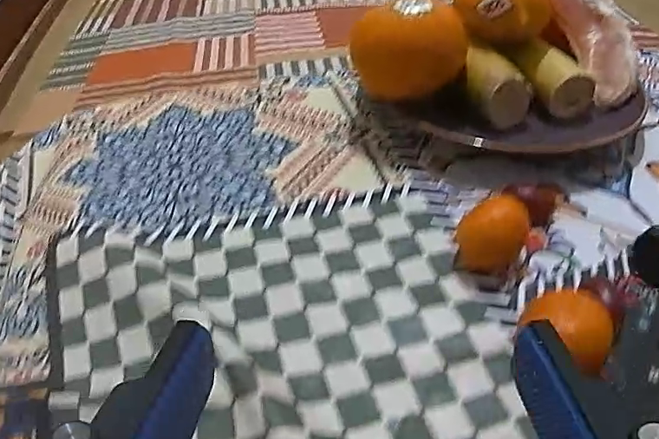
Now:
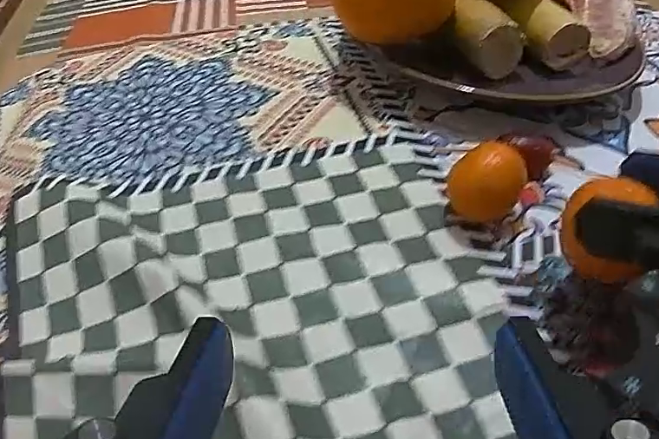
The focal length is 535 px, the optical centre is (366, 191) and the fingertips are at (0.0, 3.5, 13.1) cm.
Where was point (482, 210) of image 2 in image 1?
[488, 258]
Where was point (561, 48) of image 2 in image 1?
[566, 98]
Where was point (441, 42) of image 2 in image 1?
[453, 93]
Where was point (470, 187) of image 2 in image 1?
[476, 237]
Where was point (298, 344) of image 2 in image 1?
[321, 381]
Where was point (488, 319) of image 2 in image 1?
[493, 359]
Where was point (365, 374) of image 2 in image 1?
[381, 407]
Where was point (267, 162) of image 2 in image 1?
[291, 212]
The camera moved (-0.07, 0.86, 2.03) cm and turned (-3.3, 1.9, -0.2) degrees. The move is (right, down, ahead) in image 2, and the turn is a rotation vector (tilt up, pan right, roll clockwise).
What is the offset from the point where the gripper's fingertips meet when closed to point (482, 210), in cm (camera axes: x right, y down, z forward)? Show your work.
Match in image 1: (488, 258)
Lens distortion: too large to triangulate
Estimated depth ~ 20.6 cm
Right of the camera = (x - centre x) * depth / focal length = (482 - 366) * 20.6 / 535 = 4.5 cm
Down from the camera = (y - centre y) * depth / focal length = (210 - 191) * 20.6 / 535 = 0.7 cm
Offset = (right, down, depth) - fingertips = (4.5, 0.7, 20.6) - (0.0, 3.5, 13.1) = (4.5, -2.8, 7.5) cm
Would the fingertips close on that exact spot? no
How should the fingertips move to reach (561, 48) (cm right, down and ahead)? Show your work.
Match in image 1: (566, 98)
Lens distortion: too large to triangulate
Estimated depth ~ 29.0 cm
Right of the camera ~ 11.4 cm
Down from the camera ~ -8.4 cm
Offset = (right, down, depth) - fingertips = (11.4, -8.4, 29.0) - (0.0, 3.5, 13.1) = (11.4, -11.9, 15.9) cm
Would the fingertips close on that exact spot? no
